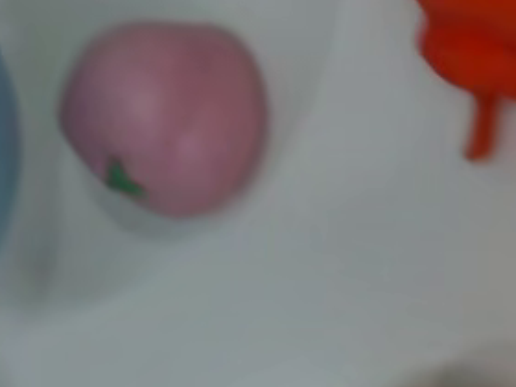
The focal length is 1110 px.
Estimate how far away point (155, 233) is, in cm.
37.2
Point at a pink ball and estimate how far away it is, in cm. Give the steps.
Location: (166, 111)
Opposite edges: (61, 114), (265, 125)
Span in the image = √((265 - 61)² + (125 - 114)²) = 204 px
Actual span ≈ 6.2 cm
Distance = focal length · actual span / span in the image = 1110 · 6.2 / 204 = 33.7 cm
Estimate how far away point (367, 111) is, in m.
0.299
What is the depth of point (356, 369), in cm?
29.3
